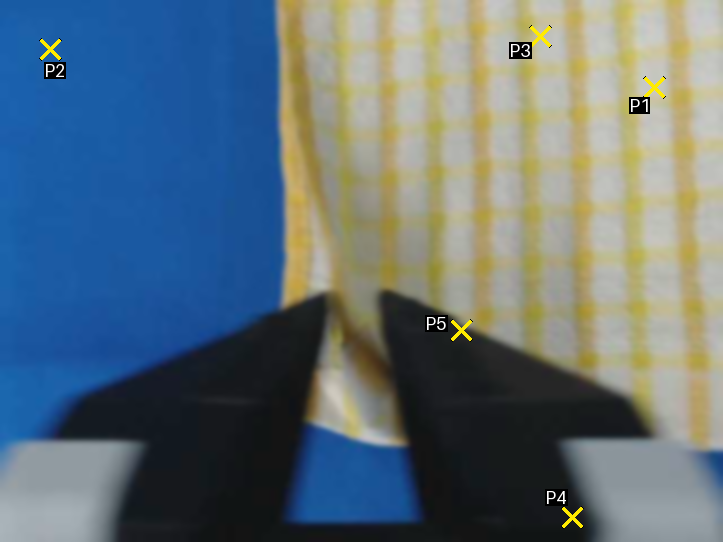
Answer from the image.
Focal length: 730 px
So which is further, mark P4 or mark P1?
mark P1

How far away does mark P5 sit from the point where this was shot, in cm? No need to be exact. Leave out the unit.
12

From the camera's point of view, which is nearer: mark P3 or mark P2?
mark P3

